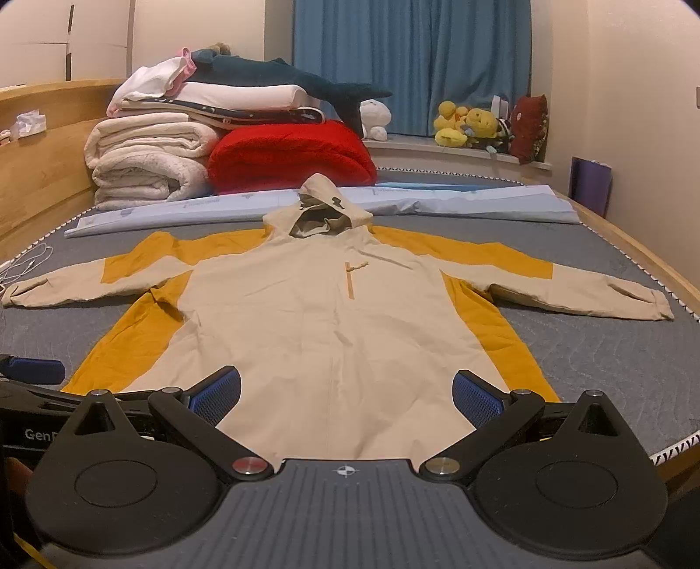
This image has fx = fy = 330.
depth of the spot at pixel 577,197 - 122.4 centimeters
dist the spot at pixel 454,367 to the spot at pixel 210,85 - 128.5 centimeters
the spot at pixel 96,321 depth estimate - 45.7 centimeters
the spot at pixel 210,85 distance from viewpoint - 99.9 centimeters
